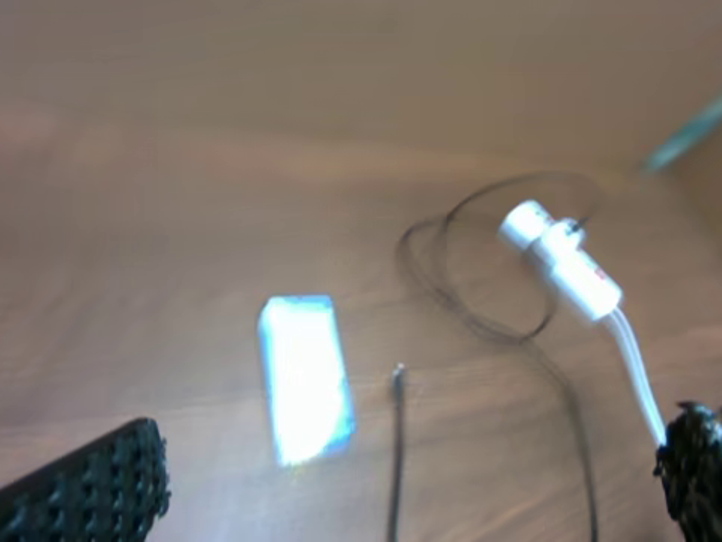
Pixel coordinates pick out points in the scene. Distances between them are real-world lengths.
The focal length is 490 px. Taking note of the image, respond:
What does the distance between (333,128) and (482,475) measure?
0.504 metres

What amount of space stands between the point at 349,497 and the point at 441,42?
1.814 feet

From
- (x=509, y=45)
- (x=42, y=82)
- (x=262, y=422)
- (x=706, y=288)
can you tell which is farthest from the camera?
(x=706, y=288)

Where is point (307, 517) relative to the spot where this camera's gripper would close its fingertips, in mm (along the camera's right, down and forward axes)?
(-55, 190, 354)

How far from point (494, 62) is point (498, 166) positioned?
0.642 feet

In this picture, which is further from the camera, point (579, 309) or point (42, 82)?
point (579, 309)

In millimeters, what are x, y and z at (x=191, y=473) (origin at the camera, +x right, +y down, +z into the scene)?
(-147, 177, 439)

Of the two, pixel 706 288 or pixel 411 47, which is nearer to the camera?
pixel 411 47

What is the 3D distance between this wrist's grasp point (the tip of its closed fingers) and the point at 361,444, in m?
0.430

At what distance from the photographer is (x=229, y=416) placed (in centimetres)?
47.5

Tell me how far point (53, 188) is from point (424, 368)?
449 mm

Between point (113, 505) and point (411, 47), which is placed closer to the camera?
point (113, 505)

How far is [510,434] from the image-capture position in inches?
22.05

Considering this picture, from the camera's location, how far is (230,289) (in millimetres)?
546

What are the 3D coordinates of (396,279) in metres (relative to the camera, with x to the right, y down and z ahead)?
(0.046, 0.011, 0.626)

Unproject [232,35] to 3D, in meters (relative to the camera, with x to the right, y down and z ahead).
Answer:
(-0.145, -0.267, 0.566)

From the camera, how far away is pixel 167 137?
629 mm

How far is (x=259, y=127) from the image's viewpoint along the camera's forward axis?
686 millimetres

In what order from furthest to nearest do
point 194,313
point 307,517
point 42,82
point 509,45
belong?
point 509,45 → point 42,82 → point 194,313 → point 307,517

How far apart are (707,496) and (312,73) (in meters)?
0.637

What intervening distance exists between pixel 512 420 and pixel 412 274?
0.218 meters

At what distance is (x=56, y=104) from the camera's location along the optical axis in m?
0.595

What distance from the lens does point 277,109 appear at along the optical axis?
668mm

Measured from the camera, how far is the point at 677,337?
29.49 inches

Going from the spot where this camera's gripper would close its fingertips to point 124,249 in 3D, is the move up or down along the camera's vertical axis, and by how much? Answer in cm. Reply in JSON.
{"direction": "up", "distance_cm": 5.7}

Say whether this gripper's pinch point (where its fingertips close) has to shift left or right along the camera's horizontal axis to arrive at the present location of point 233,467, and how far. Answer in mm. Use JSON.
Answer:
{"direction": "left", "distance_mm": 121}

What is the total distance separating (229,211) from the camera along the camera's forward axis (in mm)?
599
